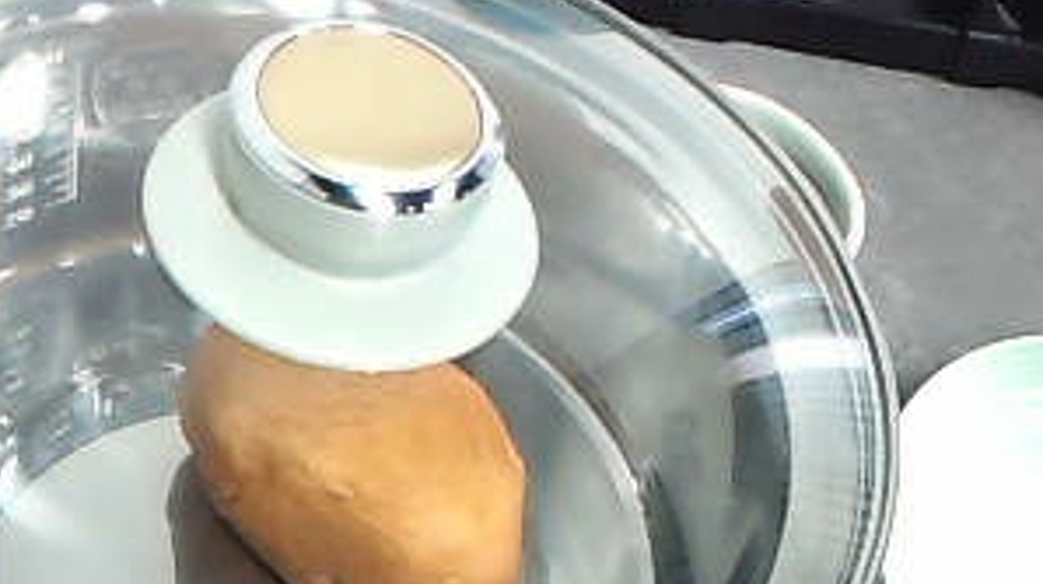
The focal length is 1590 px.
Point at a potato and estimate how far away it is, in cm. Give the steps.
Position in the image: (372, 487)
Opposite edges: (202, 474), (524, 522)
Size in the image = sqrt((524 - 202)^2 + (522 - 474)^2) = 326 px
Physical size ≈ 7.4 cm
Depth = focal length * physical size / size in the image = 1590 * 7.4 / 326 = 36.1 cm
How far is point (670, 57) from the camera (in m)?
0.388
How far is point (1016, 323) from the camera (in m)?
0.594
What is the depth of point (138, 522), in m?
0.390
